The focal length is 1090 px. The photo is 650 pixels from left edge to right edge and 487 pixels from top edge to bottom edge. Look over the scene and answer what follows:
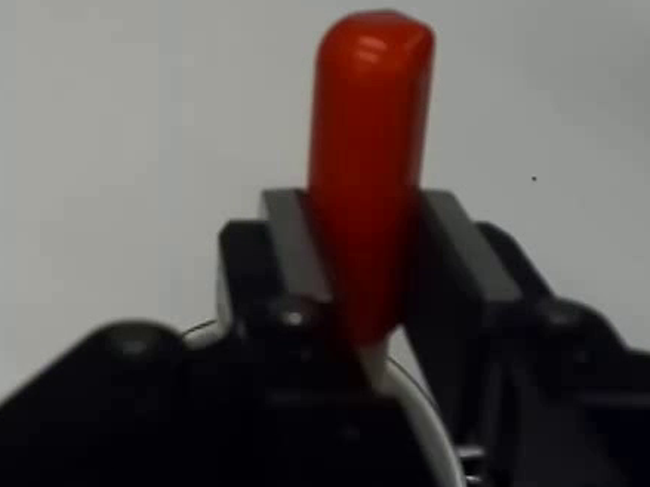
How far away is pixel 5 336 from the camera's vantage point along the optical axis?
1.144 ft

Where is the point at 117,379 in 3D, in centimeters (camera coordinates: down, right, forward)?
(1.4, -2.2, 11.5)

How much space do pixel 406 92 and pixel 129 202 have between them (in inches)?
9.38

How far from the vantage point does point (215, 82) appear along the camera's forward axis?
0.40m

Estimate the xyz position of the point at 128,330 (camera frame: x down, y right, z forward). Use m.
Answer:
(0.010, -0.022, 0.123)

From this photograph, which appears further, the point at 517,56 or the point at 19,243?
the point at 517,56

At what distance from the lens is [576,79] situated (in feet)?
1.40

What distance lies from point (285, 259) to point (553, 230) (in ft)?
0.85

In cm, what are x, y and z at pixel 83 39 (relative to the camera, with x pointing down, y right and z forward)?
(-7.8, -9.2, 40.3)

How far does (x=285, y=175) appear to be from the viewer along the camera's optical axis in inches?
15.34

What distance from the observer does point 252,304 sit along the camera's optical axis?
0.450 feet

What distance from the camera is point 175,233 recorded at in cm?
37.4

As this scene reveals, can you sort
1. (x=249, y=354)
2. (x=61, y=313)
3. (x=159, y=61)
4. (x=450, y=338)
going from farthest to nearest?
(x=159, y=61) → (x=61, y=313) → (x=450, y=338) → (x=249, y=354)

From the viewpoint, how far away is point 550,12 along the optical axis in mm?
439

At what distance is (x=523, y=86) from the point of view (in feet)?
1.38

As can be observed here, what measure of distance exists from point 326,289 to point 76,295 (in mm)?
235

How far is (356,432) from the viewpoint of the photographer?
0.10 meters

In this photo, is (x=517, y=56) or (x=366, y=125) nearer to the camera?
(x=366, y=125)

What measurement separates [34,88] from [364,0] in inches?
5.30

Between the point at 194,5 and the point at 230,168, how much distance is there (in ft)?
0.24

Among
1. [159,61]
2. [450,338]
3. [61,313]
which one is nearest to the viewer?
[450,338]
